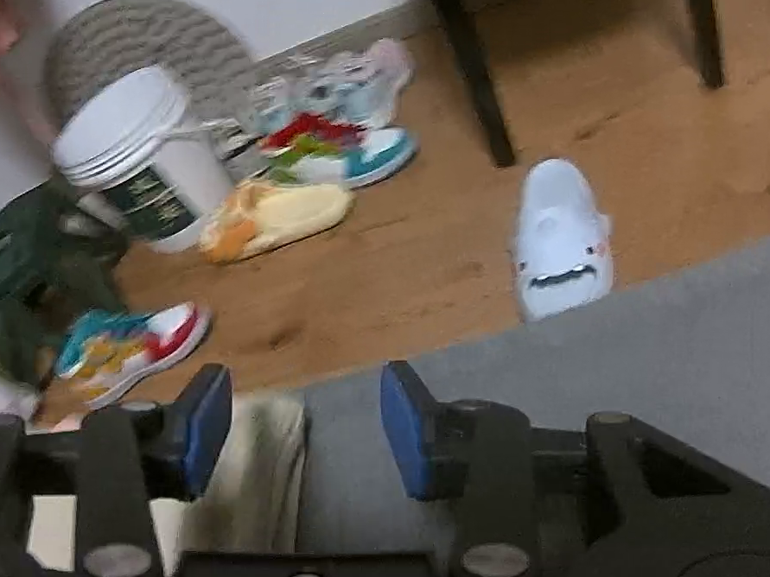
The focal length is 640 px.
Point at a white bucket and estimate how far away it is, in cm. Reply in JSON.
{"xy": [164, 186], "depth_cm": 104.3}
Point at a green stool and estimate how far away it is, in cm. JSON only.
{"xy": [44, 260], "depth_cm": 94.4}
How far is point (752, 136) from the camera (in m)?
0.70
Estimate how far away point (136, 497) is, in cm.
7.0
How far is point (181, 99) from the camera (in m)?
1.05
